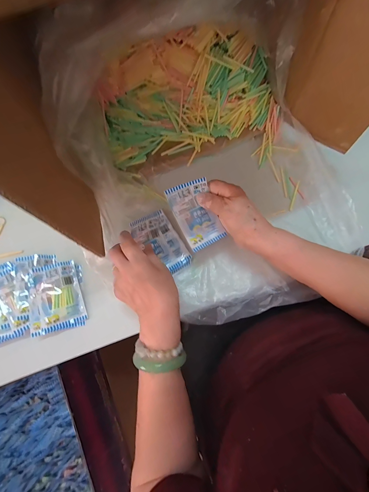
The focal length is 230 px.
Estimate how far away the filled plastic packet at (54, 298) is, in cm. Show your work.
Opposite edges: (57, 261), (57, 331)
True span ≈ 11.8 cm
Span in the image = 331 - 261 = 70 px
Distance = focal length · true span / span in the image = 230 · 11.8 / 70 = 38.8 cm
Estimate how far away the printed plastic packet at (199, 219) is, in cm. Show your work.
Opposite edges: (184, 183), (207, 246)
True span ≈ 10.5 cm
Span in the image = √((207 - 184)² + (246 - 183)²) = 67 px
Distance = focal length · true span / span in the image = 230 · 10.5 / 67 = 36.0 cm
